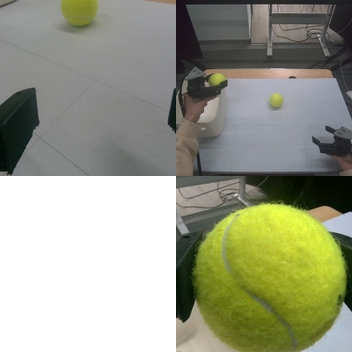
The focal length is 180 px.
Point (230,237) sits 7.3 centimeters from the camera.
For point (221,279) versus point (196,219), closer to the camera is point (221,279).
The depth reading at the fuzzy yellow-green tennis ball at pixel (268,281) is 6.8 centimeters.
